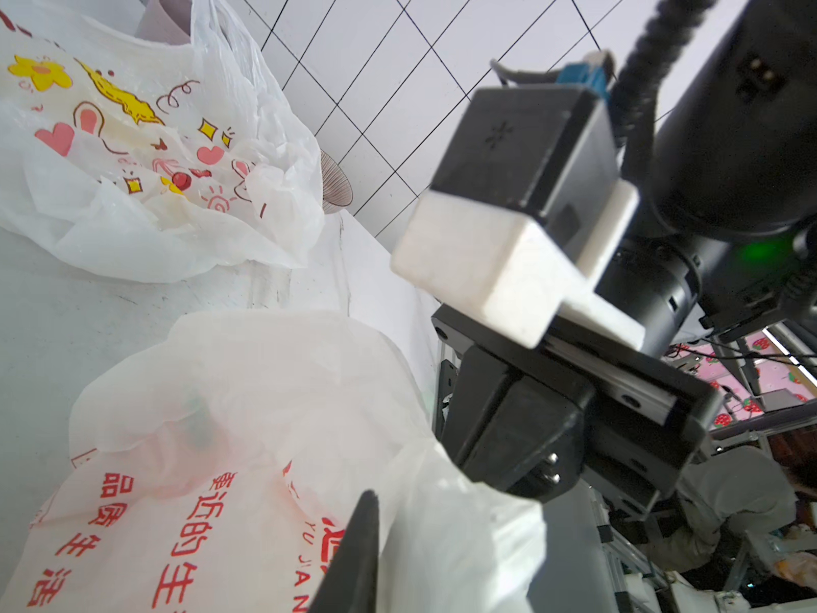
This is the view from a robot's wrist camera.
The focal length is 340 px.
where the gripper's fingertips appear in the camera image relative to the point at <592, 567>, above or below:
above
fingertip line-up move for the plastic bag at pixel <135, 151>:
left: 24.1 centimeters and up: 6.5 centimeters
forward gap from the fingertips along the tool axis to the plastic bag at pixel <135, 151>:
28.7 centimeters
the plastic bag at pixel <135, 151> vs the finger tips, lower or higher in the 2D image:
higher
